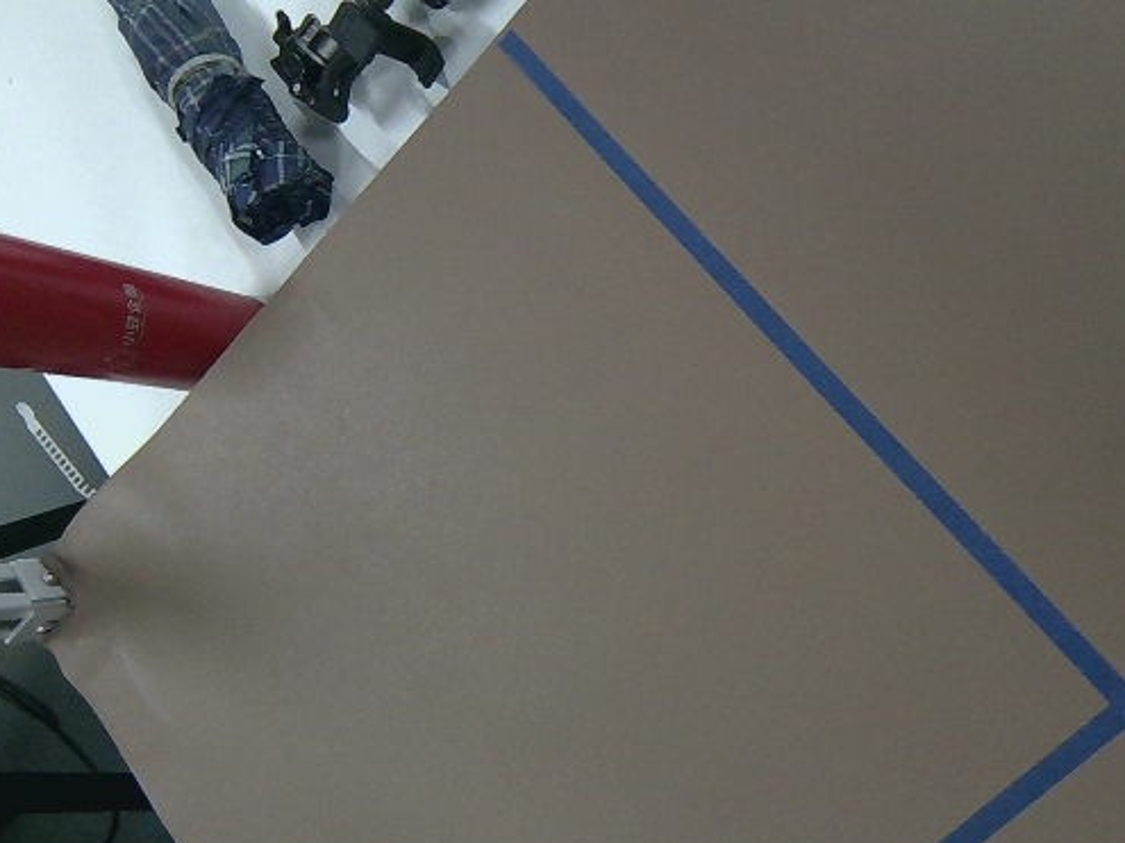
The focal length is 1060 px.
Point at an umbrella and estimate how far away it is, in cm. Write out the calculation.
Position in the image: (278, 187)
Edges: (169, 103), (239, 56)
Apparent span = √((239 − 169)² + (103 − 56)²) = 84 px
Actual span ≈ 5.0 cm
Distance from the camera = focal length × actual span ÷ apparent span = 1060 × 5.0 ÷ 84 = 63.1 cm
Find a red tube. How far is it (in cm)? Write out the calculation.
Position in the image: (46, 310)
Edges: (82, 377), (107, 261)
Apparent span = √((107 − 82)² + (377 − 261)²) = 119 px
Actual span ≈ 6.0 cm
Distance from the camera = focal length × actual span ÷ apparent span = 1060 × 6.0 ÷ 119 = 53.4 cm
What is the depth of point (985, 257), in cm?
42.1
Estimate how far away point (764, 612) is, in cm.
44.3
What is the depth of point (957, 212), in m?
0.425
